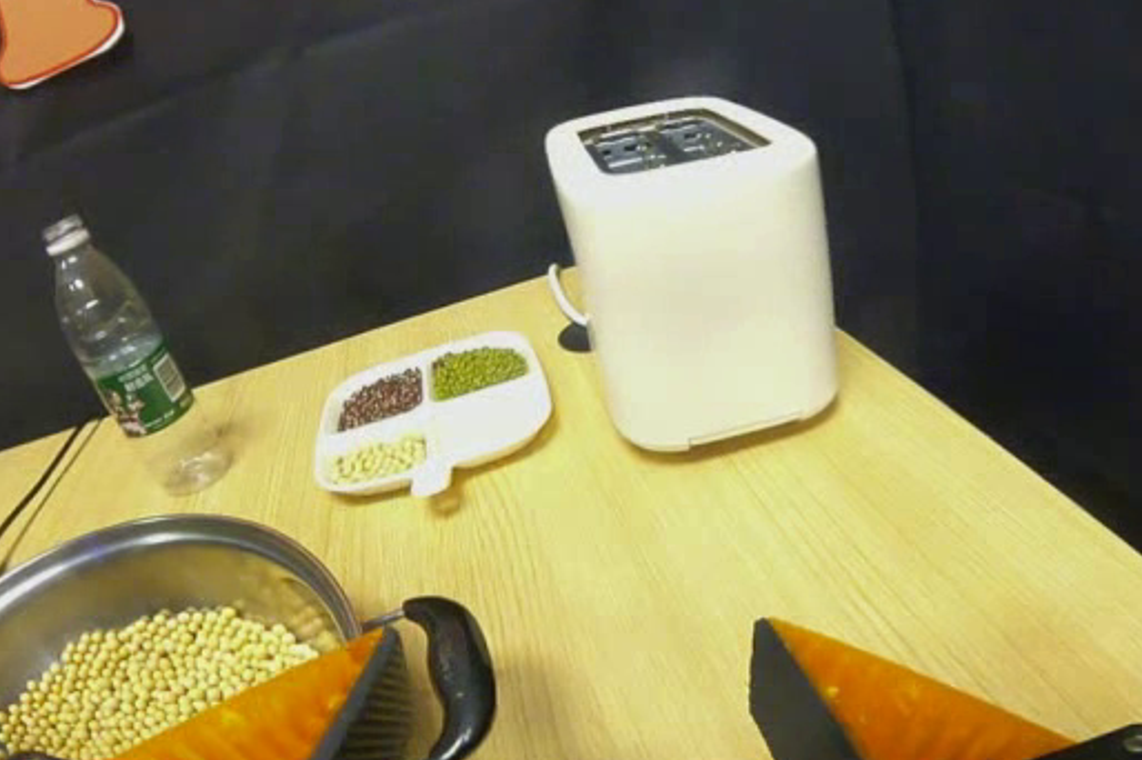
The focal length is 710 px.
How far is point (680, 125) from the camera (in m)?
0.383
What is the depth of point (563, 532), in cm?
32.2
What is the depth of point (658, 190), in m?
0.279
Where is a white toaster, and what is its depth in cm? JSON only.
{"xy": [683, 176], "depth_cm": 28.0}
